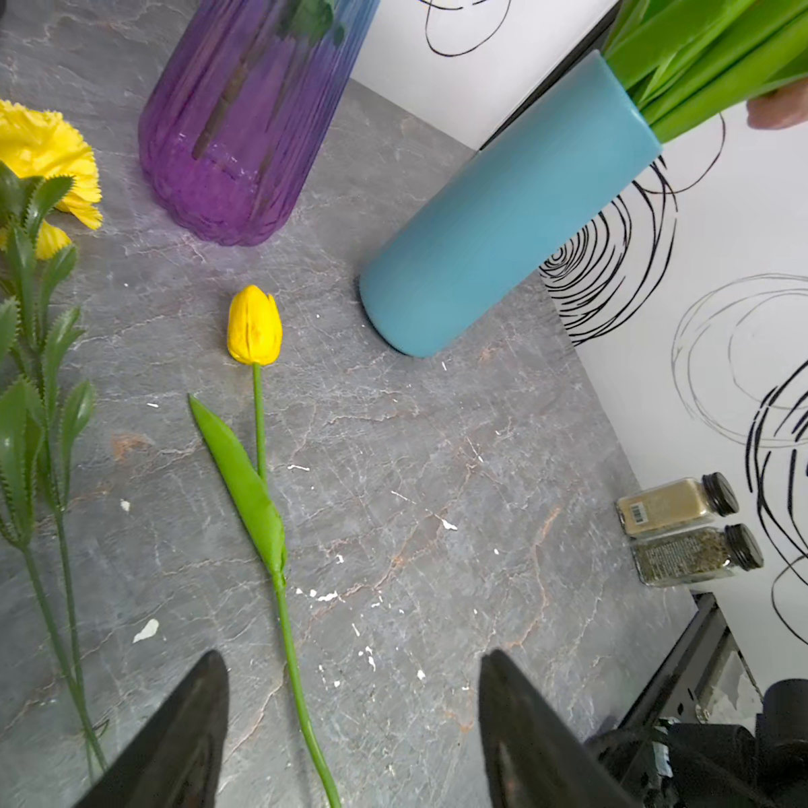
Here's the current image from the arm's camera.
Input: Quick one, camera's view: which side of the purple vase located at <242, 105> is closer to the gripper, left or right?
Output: right
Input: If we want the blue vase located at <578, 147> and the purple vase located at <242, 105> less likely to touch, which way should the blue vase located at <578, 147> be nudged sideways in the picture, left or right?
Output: right
